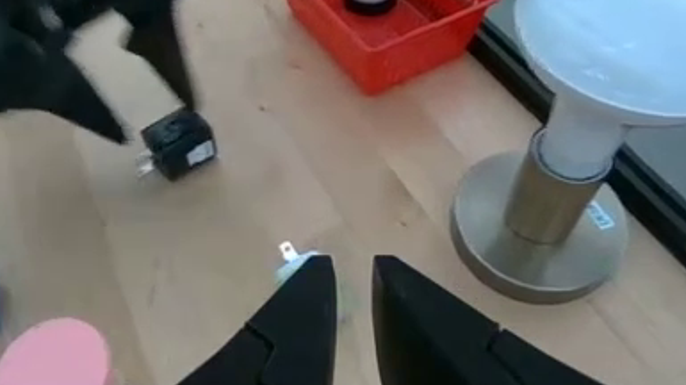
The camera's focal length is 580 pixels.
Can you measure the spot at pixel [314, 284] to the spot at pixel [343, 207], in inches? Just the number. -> 11.1
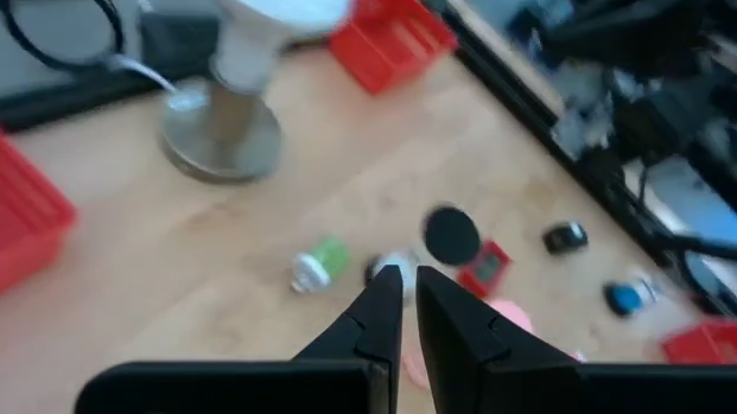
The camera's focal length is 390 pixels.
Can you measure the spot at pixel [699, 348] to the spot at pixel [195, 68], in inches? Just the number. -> 24.1
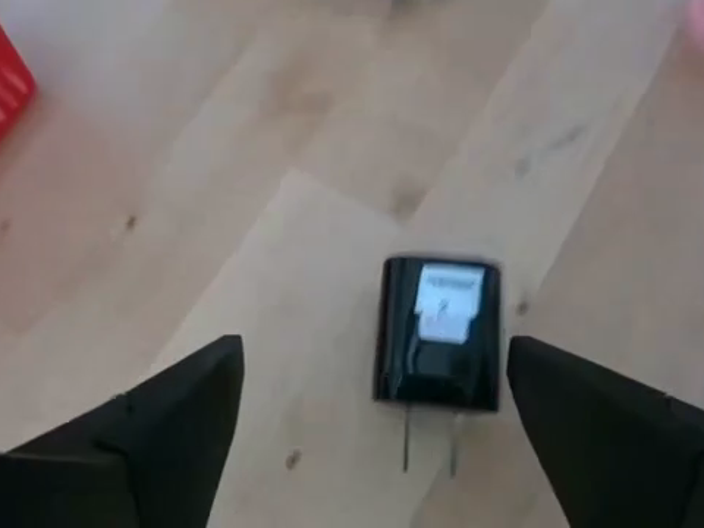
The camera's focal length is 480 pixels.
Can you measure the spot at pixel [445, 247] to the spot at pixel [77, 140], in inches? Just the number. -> 5.7
